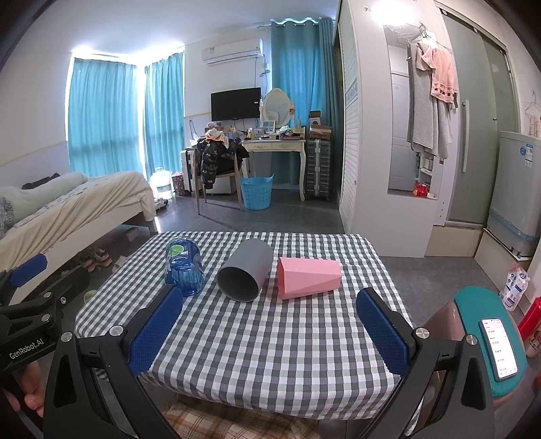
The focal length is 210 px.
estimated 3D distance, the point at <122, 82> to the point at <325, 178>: 361 centimetres
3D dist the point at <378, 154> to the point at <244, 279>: 107 centimetres
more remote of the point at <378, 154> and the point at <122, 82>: The point at <122, 82>
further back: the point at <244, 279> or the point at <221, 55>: The point at <221, 55>
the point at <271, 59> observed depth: 213 centimetres
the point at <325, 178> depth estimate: 227 centimetres
